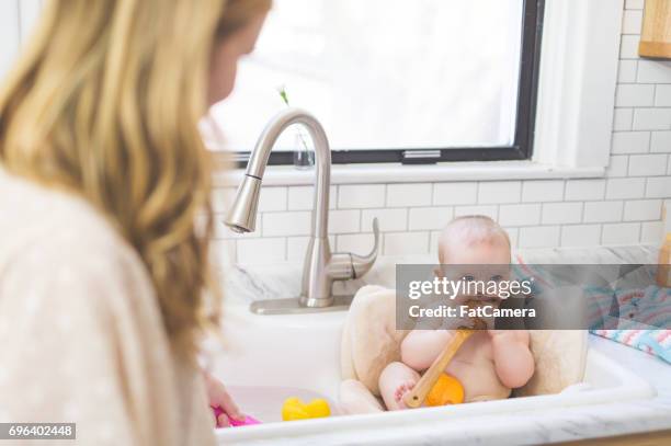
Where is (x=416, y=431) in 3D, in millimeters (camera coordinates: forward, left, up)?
(1223, -116, -299)

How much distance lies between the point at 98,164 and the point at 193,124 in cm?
7

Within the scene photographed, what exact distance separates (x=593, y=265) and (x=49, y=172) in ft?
5.70

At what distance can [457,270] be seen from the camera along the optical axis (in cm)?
174

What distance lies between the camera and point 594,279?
2.06 metres

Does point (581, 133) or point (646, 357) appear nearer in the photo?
point (646, 357)

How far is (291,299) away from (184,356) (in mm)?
1245

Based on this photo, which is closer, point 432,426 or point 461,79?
point 432,426

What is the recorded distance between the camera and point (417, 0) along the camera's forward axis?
79.0 inches

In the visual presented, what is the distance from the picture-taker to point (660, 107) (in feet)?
6.95

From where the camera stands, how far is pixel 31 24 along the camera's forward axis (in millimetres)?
1677

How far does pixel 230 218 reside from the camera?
1.56 meters

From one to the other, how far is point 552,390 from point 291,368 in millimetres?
539

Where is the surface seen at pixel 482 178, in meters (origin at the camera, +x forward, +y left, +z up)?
(2.02, -0.35, 0.11)

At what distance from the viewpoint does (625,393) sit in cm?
138

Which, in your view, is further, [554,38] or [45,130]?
[554,38]

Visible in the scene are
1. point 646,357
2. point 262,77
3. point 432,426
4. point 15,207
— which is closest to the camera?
point 15,207

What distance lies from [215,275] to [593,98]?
5.20ft

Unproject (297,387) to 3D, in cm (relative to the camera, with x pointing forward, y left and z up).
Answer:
(180, 8, -35)

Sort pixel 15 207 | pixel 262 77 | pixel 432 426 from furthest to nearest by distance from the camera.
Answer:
1. pixel 262 77
2. pixel 432 426
3. pixel 15 207

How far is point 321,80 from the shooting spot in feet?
6.52

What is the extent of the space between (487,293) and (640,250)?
0.63m

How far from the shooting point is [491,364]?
1703 mm
